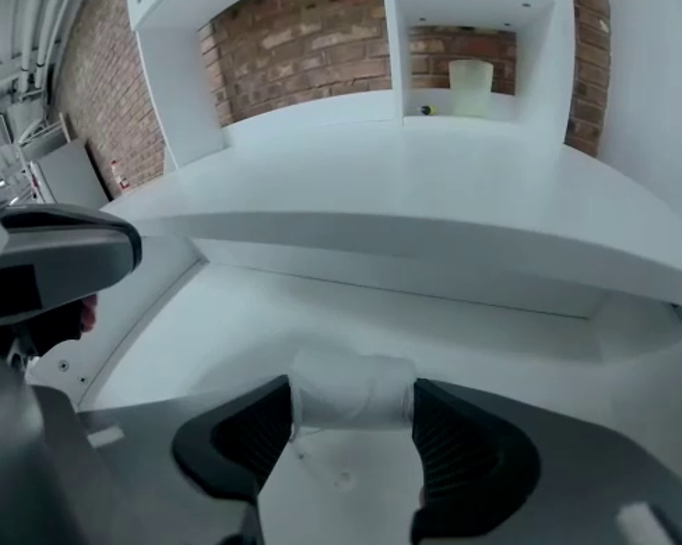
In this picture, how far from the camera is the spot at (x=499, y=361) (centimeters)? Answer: approx. 12.6 centimeters
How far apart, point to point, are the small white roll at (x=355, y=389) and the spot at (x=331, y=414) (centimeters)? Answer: approx. 1.6 centimeters
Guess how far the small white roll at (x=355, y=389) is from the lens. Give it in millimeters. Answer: approx. 85 millimeters
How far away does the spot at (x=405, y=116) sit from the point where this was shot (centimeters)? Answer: approx. 31.9 centimeters
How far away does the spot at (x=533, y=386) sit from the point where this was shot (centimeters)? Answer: approx. 10.3 centimeters
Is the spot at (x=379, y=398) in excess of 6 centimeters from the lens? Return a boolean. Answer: true
